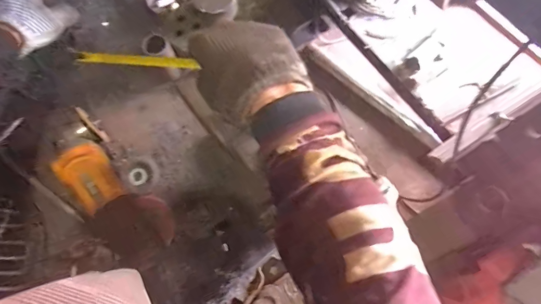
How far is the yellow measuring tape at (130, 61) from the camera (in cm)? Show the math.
Edges: (76, 56), (199, 64)
Actual size: about 15.1 cm
Apparent size = sqrt((199 - 76)^2 + (64 - 56)^2) = 123 px
Focal length: about 330 px
Distance = focal length * actual size / apparent size = 330 * 15.1 / 123 = 40.5 cm
